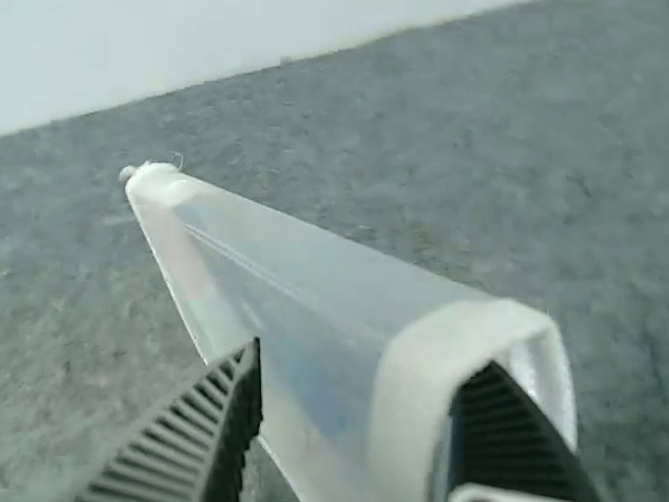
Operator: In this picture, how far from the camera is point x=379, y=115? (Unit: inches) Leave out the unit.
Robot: 15.0
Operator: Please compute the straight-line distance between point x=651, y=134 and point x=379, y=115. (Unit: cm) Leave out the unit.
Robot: 17.7
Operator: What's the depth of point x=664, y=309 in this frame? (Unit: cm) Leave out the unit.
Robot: 29.3
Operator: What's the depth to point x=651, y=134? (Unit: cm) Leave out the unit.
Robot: 36.1
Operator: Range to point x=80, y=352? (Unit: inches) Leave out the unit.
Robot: 11.2
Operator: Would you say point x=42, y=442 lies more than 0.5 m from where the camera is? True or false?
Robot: False
